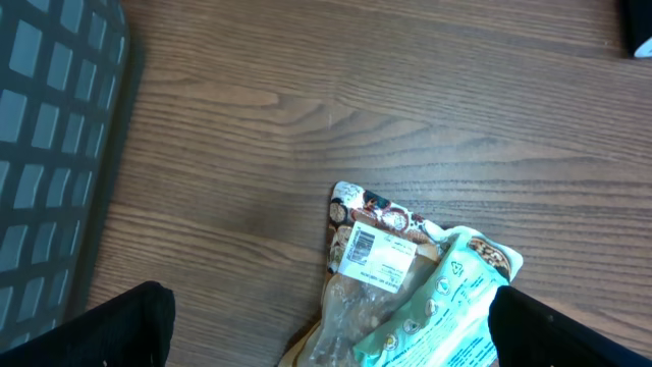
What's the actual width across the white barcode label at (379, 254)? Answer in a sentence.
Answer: The real width of the white barcode label at (379, 254) is roughly 4.8 cm.
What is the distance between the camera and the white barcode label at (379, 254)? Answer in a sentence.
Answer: The depth of the white barcode label at (379, 254) is 23.9 cm.
